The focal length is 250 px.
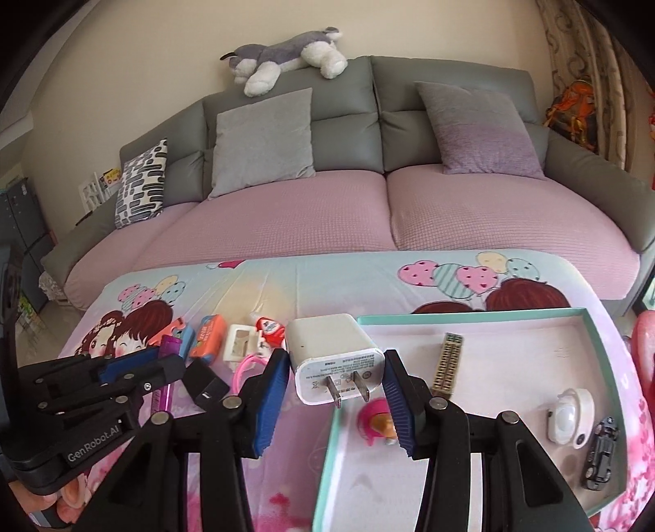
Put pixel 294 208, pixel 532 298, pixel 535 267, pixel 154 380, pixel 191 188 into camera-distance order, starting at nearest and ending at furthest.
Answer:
pixel 154 380, pixel 532 298, pixel 535 267, pixel 294 208, pixel 191 188

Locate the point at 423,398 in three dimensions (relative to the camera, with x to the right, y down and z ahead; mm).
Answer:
(32, 38, 78)

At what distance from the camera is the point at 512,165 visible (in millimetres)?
583

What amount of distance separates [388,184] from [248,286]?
1.887 ft

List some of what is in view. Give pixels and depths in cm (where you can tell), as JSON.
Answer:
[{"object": "white sensor", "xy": [571, 413]}, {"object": "white charger", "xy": [334, 351], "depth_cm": 10.6}, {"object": "black toy car", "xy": [602, 452]}, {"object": "teal tray", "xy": [605, 368]}, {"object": "pink toy", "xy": [370, 417], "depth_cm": 16.9}, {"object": "cartoon-print tabletop", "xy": [327, 282], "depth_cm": 35.4}]

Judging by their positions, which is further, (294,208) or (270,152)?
(270,152)

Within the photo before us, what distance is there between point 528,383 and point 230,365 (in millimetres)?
317

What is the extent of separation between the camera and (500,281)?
0.290m

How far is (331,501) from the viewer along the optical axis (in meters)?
0.151

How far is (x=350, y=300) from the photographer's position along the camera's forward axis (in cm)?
31.9

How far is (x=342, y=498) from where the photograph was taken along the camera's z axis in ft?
0.500

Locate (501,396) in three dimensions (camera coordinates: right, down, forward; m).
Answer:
(0.159, 0.101, 0.182)

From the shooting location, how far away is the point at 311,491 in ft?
0.526

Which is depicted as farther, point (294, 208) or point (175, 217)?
point (175, 217)

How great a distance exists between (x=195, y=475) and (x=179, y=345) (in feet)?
0.491

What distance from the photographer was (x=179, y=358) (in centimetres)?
14.4

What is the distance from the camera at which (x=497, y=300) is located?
0.270 metres

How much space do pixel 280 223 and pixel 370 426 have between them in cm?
47.4
